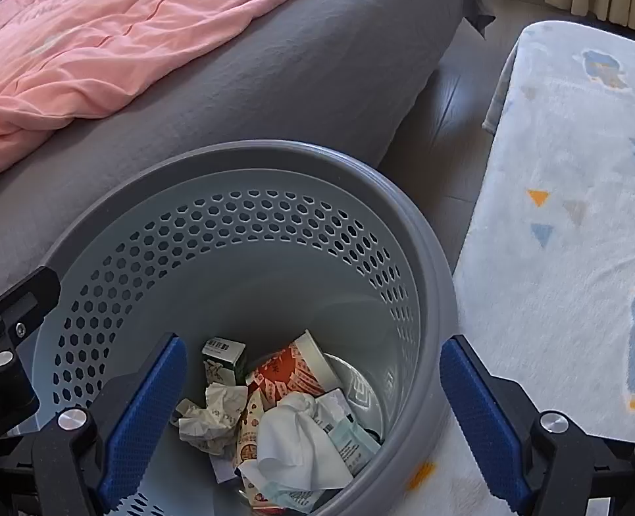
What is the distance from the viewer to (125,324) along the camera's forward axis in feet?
0.99

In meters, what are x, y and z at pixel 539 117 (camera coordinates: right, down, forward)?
(0.173, -0.107, 0.266)

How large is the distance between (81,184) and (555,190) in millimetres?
342

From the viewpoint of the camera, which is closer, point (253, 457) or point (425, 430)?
point (425, 430)

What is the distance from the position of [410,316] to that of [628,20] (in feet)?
6.22

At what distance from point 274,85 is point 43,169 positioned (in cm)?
23.7

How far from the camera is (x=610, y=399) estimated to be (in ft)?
0.48

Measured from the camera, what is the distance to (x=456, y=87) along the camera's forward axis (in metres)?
1.10

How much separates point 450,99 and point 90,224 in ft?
3.52

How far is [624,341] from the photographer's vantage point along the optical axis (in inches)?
6.28

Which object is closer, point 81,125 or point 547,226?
point 547,226

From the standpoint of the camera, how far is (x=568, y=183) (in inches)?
8.80

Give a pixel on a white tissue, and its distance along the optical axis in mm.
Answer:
(295,436), 312 mm

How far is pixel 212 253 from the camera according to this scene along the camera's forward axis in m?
0.33

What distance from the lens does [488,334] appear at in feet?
0.59

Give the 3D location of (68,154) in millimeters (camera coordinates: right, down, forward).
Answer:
(-213, -85, 291)

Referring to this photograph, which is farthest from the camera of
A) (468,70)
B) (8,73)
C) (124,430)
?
(468,70)

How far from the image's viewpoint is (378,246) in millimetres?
244
